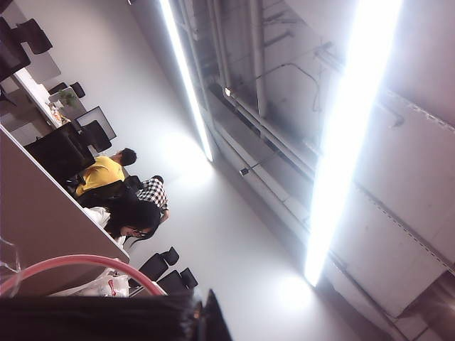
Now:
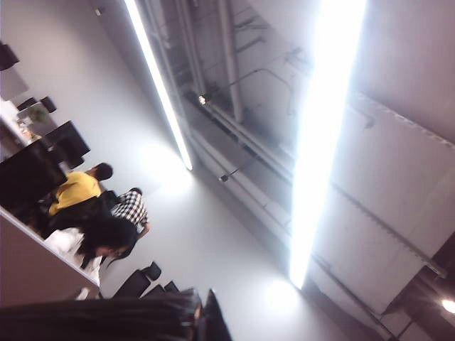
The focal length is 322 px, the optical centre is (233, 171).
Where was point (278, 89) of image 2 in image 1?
[304, 84]
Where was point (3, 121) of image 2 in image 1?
[35, 103]
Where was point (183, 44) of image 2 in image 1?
[211, 36]
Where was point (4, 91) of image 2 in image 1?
[37, 74]
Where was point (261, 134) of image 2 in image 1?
[284, 130]
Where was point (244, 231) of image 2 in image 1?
[261, 225]
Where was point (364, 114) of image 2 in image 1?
[393, 112]
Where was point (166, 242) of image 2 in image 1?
[183, 231]
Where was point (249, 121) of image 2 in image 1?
[273, 115]
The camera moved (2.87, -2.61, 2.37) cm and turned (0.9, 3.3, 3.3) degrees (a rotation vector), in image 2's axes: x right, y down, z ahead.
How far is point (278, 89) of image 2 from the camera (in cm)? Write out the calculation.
Match in image 1: (304, 84)
Lens distortion: small
Corrected for the turn = (304, 84) rotated by (-0.9, -3.3, -3.3) degrees = (280, 87)
Disparity in x = 280 - 278 = 2 px, too small to triangulate
Depth: about 392.8 cm
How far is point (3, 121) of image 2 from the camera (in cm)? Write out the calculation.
Match in image 1: (35, 103)
Lens distortion: small
Corrected for the turn = (35, 103) rotated by (-0.9, -3.3, -3.3) degrees = (5, 118)
Disparity in y = 118 - 121 = -3 px, too small to triangulate
Depth: about 340.6 cm
